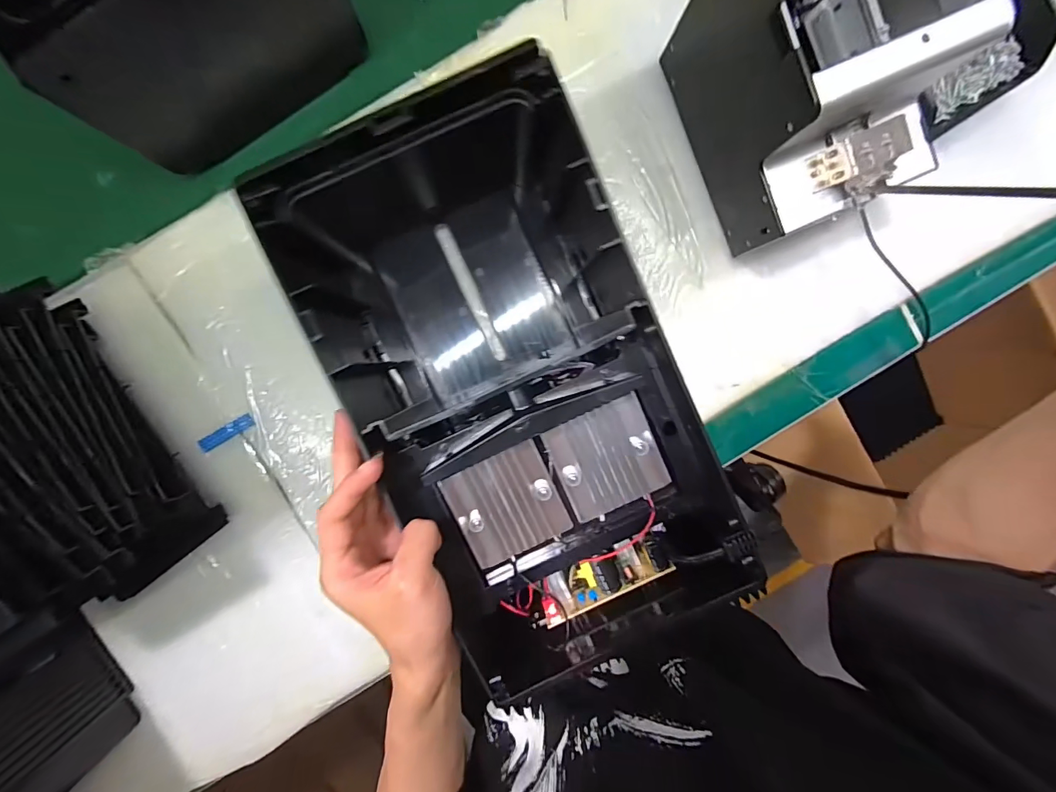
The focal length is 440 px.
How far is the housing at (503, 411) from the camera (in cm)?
33.0
